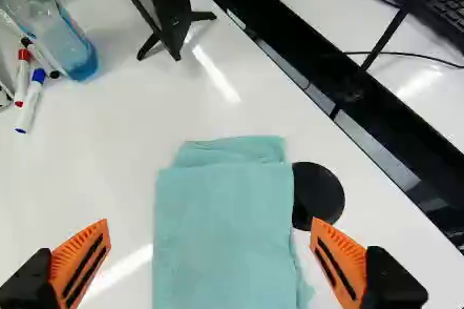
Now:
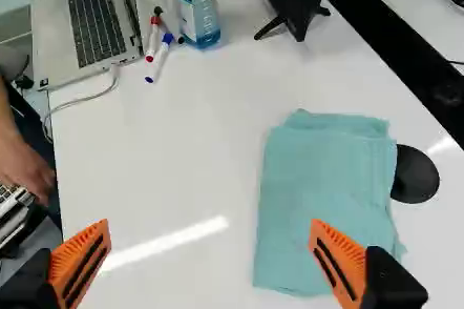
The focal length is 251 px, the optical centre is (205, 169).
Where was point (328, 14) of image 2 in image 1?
[213, 17]
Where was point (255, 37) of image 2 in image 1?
[138, 56]
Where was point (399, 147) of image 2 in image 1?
[296, 168]
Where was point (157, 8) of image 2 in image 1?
[25, 39]
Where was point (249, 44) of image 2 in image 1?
[130, 67]
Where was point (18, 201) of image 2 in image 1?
out of view
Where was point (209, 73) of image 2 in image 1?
[90, 110]
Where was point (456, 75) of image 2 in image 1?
[353, 67]
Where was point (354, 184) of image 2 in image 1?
[251, 224]
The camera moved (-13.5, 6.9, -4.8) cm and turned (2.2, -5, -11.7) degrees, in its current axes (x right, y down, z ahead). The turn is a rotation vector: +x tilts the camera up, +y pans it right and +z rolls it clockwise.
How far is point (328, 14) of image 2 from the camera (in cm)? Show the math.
Same point in image 1: (213, 17)
Lens distortion: small
With the camera's turn undone = (213, 17) rotated by (-2.2, 5, 11.7) degrees = (264, 35)
Disparity in x = 264 − 328 = -64 px
Pixels from centre = 264 − 205 = 59 px
Depth = (focal length × move right − pixels from centre × move ahead) / disparity = (251 × (-13.5) − 59 × (-4.8)) / (-64) = (-3388.5 − (-283.2)) / (-64) = -3105.3 / (-64) = 48.5 cm
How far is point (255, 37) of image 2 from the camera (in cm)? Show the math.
Same point in image 1: (138, 56)
Lens distortion: small
With the camera's turn undone = (138, 56) rotated by (-2.2, 5, 11.7) degrees = (184, 60)
Disparity in x = 184 − 255 = -71 px
Pixels from centre = 184 − 205 = -21 px
Depth = (focal length × move right − pixels from centre × move ahead) / disparity = (251 × (-13.5) − (-21) × (-4.8)) / (-71) = (-3388.5 − 100.8) / (-71) = -3489.3 / (-71) = 49.1 cm
